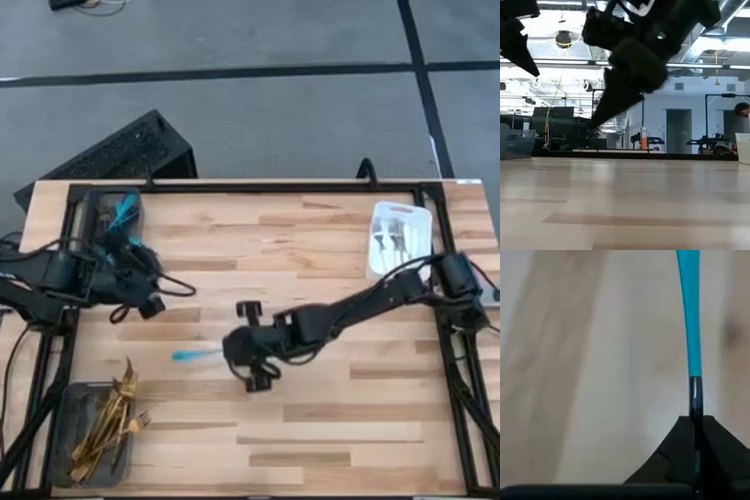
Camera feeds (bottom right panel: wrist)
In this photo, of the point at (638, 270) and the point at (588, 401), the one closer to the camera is the point at (588, 401).
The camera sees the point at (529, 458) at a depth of 15.1 cm.
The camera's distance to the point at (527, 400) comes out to 16.0 cm.
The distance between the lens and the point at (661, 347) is 17.1 cm.
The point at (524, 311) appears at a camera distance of 17.5 cm.
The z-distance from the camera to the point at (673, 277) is 18.6 cm.
